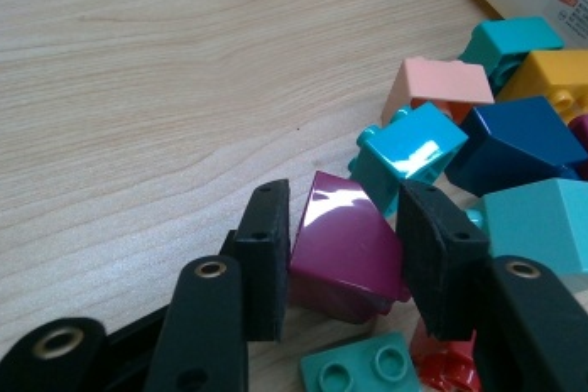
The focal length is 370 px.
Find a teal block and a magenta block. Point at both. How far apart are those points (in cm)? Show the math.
Teal block: pixel (365, 365), depth ≈ 10.2 cm
Magenta block: pixel (345, 264), depth ≈ 8.6 cm
Difference in the image plane ≈ 3.2 cm
Depth difference = 10.2 - 8.6 = 1.6 cm
Distance = √(difference in the image plane² + depth difference²) = √(3.2² + 1.6²) = 3.6 cm
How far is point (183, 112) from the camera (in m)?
0.153
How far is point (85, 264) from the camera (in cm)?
11.9
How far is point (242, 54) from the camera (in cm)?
17.3
